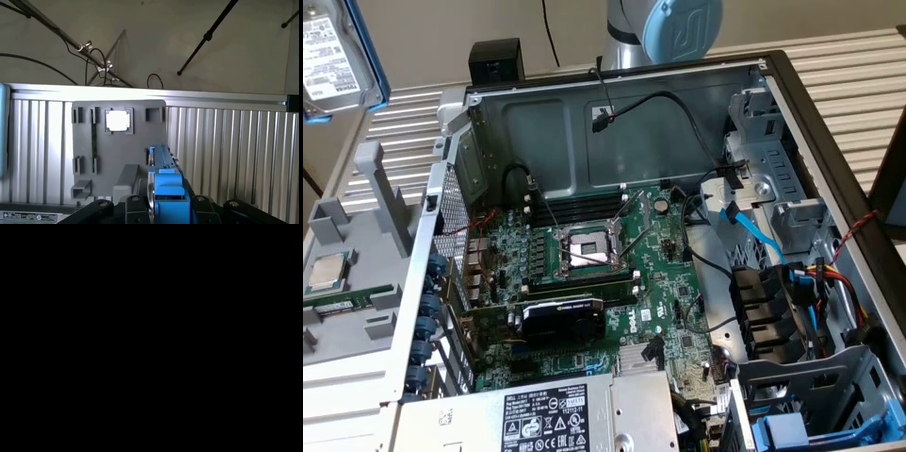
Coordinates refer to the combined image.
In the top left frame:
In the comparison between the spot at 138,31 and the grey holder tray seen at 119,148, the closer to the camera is the grey holder tray seen at 119,148.
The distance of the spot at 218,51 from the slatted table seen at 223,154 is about 102 centimetres.
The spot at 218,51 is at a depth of 124 centimetres.
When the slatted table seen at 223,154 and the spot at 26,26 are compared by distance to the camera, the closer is the slatted table seen at 223,154.
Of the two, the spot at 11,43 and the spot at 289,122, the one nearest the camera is the spot at 289,122.
